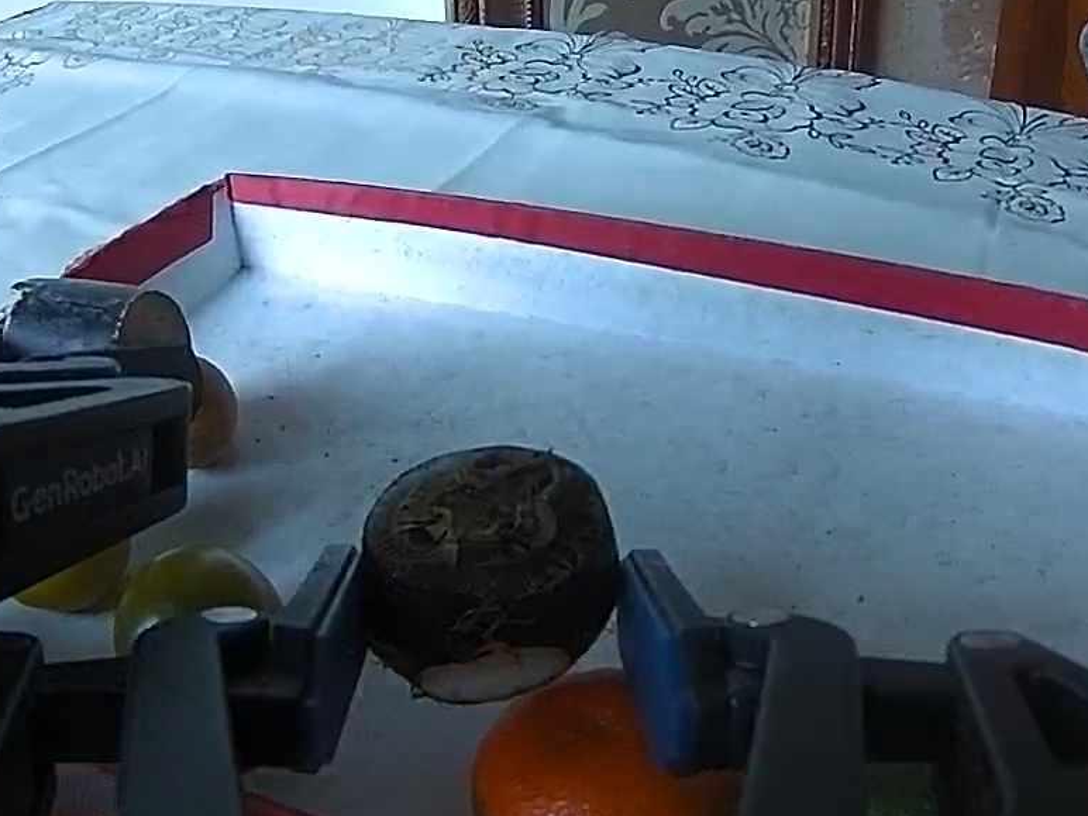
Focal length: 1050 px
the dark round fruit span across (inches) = 1.3
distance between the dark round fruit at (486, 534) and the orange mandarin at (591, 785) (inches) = 1.7
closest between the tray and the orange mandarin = orange mandarin
